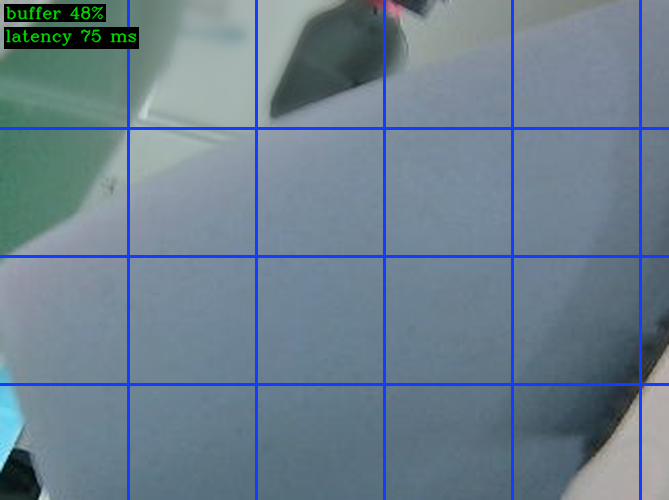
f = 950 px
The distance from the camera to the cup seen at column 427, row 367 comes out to 4.2 inches.
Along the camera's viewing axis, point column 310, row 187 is 4.4 inches out.
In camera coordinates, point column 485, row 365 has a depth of 4.3 inches.
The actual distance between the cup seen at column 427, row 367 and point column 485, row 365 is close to 0.3 inches.
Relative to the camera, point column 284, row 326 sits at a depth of 4.2 inches.
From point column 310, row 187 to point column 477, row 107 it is 0.9 inches.
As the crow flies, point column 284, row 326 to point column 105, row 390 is 0.9 inches.
